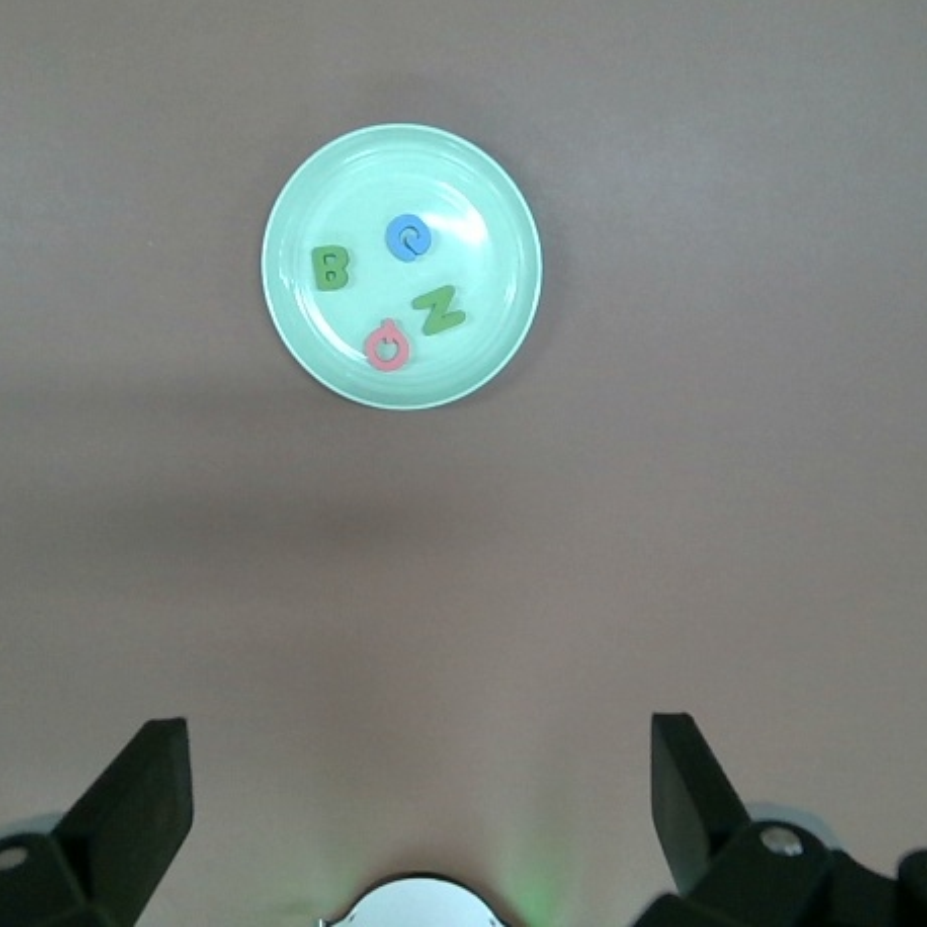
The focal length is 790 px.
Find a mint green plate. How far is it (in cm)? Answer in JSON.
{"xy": [401, 264], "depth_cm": 57.6}
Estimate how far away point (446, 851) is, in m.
0.686
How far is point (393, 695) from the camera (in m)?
0.654
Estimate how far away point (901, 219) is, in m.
0.566
